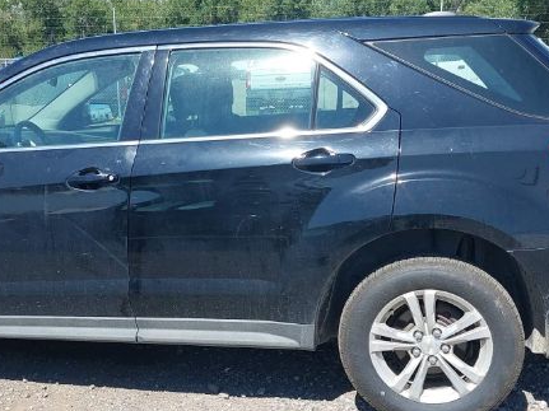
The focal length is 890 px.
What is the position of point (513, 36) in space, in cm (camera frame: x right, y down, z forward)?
(110, -78, 423)

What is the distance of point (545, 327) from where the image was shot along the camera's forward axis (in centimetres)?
409

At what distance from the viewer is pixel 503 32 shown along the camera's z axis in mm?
4226

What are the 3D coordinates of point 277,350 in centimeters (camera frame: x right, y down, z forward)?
(1, 86, 526)

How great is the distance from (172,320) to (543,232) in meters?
1.74

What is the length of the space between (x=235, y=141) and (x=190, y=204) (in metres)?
0.36

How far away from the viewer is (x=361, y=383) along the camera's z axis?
4.13 meters

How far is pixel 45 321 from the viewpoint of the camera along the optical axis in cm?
440

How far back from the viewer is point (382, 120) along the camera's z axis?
4096mm

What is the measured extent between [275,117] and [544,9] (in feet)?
148

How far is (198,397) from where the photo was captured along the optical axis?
180 inches

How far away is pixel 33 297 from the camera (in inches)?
172

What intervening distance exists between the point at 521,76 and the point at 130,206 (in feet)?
6.21

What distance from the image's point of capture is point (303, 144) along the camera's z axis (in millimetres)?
4097

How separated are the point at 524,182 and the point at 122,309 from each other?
1.95m

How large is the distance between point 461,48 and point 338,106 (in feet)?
2.08

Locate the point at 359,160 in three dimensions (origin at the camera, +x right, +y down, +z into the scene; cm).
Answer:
(38, -20, 404)

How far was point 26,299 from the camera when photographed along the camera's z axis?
173 inches
